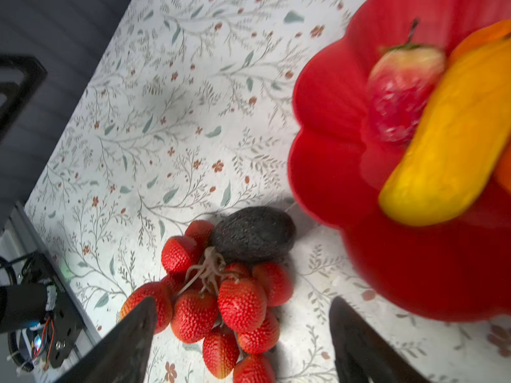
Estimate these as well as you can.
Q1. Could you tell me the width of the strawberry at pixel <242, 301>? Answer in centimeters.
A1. 3.6 cm

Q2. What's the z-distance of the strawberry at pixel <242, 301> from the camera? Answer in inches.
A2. 6.2 in

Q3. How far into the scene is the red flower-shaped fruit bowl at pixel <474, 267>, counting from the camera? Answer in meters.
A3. 0.140 m

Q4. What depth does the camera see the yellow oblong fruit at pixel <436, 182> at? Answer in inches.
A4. 5.5 in

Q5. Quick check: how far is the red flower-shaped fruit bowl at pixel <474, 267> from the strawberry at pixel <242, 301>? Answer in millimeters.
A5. 155 mm

